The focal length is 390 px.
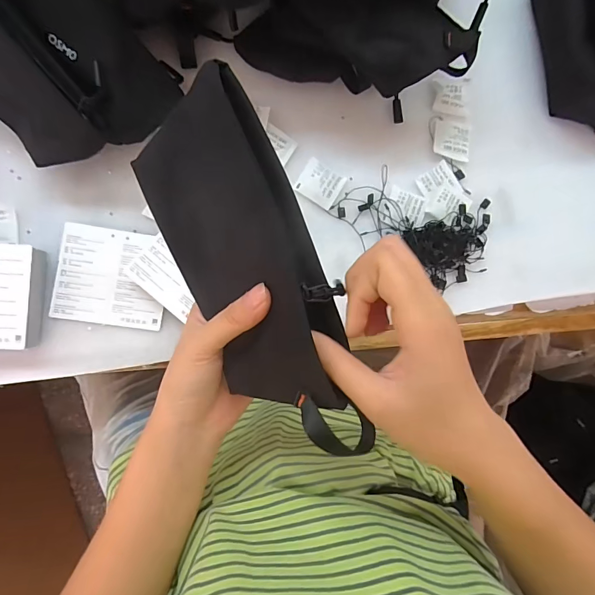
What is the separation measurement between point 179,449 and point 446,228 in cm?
31.3

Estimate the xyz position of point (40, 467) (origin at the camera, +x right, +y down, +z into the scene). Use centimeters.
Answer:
(-69.2, 45.6, 104.4)

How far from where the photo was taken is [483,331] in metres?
0.403

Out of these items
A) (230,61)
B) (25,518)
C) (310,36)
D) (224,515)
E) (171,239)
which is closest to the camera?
(171,239)

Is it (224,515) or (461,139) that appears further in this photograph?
(461,139)

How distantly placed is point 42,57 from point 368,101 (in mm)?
291

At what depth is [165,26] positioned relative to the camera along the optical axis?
0.352 m

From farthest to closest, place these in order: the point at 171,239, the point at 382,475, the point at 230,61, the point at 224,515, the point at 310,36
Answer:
the point at 230,61 > the point at 310,36 > the point at 382,475 > the point at 224,515 > the point at 171,239

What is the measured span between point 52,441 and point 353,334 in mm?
1193

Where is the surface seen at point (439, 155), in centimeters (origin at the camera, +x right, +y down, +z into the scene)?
(14.8, -14.8, 40.6)

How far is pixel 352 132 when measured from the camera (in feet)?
1.312

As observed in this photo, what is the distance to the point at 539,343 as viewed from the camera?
590mm

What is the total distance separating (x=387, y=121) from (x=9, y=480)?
3.901 feet

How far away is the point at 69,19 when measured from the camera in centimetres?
32.5

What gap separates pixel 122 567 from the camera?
9.98 inches

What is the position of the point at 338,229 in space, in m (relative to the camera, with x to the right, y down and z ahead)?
(0.041, -0.069, 0.393)

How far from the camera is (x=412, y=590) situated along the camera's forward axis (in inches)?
8.37

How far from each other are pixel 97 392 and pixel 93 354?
108mm

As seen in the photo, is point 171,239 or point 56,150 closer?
point 171,239

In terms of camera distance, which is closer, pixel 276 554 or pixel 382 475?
pixel 276 554

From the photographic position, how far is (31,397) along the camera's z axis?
104.3cm

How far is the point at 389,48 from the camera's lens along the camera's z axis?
0.324m

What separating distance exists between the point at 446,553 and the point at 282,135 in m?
0.368
